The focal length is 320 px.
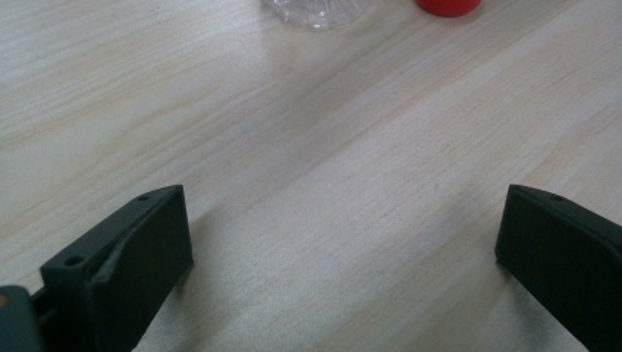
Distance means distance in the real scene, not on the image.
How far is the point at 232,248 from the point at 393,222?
5.1 centimetres

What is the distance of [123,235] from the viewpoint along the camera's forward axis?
0.06 meters

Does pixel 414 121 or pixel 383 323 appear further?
pixel 414 121

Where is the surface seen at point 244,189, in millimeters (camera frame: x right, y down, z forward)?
(-22, 5, 105)

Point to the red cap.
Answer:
(448, 5)

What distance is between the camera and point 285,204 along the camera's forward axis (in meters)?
0.10

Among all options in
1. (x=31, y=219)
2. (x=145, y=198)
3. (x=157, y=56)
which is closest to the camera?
(x=145, y=198)

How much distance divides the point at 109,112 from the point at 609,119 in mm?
189

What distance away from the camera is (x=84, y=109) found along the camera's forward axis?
0.12 metres

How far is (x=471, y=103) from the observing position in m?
0.12

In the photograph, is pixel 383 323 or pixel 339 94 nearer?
pixel 383 323

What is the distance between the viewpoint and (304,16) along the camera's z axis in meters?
0.14

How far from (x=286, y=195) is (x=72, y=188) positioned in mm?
72

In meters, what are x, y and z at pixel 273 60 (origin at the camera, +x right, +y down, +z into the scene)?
(-0.015, -0.047, 0.131)

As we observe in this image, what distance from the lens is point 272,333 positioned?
3.37 inches

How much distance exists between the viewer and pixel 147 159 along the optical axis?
11.0 cm

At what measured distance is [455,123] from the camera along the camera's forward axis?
4.63 inches
